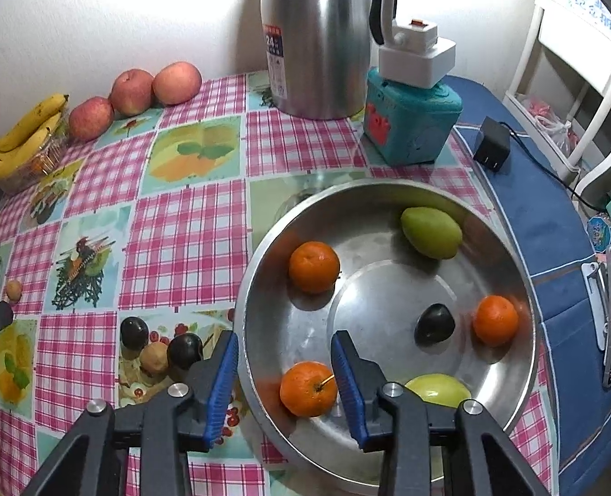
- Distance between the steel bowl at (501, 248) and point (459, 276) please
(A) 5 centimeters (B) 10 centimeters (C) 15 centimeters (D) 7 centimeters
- A
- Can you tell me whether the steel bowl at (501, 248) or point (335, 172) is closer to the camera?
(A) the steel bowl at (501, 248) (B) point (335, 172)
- A
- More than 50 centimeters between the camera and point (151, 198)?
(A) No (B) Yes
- A
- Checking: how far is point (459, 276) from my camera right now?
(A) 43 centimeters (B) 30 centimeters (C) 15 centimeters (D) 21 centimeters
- D
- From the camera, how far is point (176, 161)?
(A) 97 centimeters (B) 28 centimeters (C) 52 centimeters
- B
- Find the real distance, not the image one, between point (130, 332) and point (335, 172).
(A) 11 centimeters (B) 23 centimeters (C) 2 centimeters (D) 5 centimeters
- B
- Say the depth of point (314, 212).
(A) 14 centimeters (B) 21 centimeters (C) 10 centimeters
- B
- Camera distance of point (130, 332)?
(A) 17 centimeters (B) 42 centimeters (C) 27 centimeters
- A
